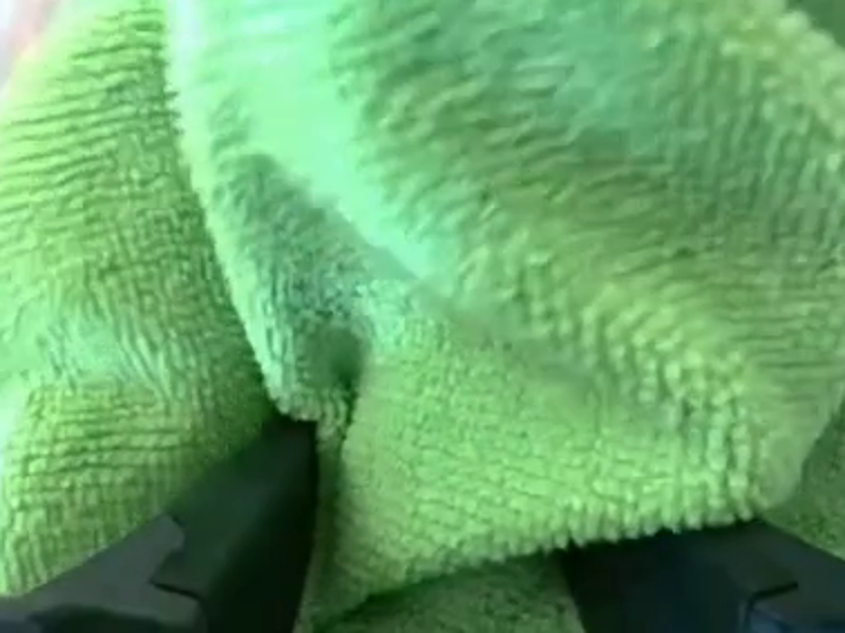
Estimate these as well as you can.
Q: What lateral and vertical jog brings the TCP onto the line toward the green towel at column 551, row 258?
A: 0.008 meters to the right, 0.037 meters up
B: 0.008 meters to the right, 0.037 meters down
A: A
